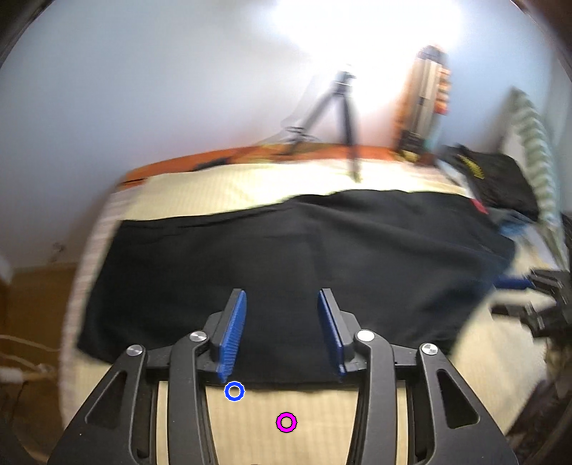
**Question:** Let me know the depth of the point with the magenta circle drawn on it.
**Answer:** That's 12.1 centimeters.

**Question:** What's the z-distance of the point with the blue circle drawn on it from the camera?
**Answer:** Close to 14.0 centimeters.

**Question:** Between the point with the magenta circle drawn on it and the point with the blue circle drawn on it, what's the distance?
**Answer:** Straight line: 4.9 centimeters.

